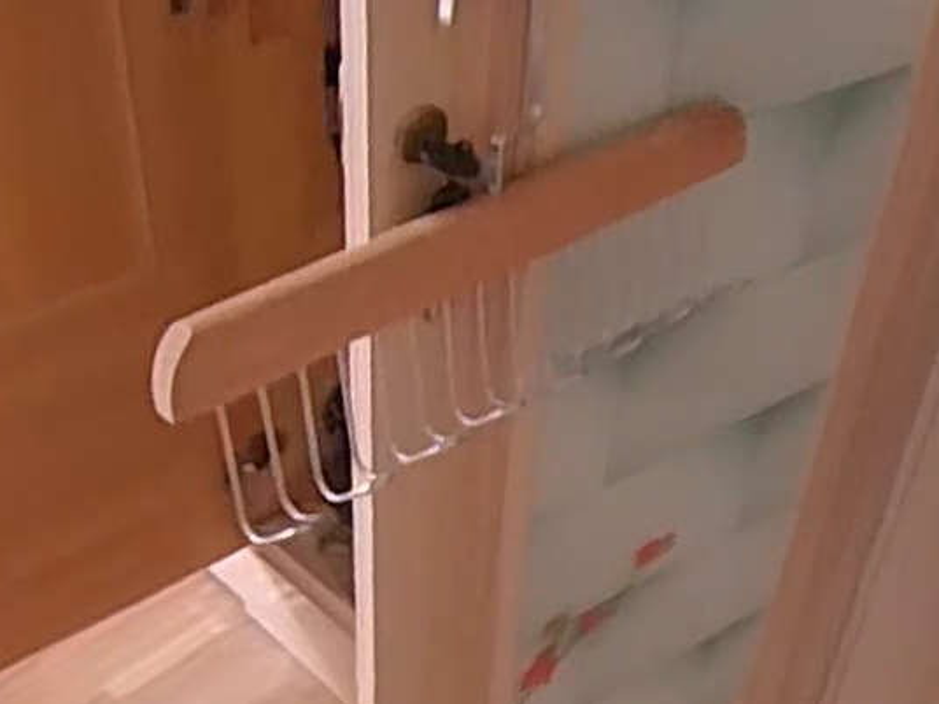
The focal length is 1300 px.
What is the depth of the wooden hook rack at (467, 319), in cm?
47.9
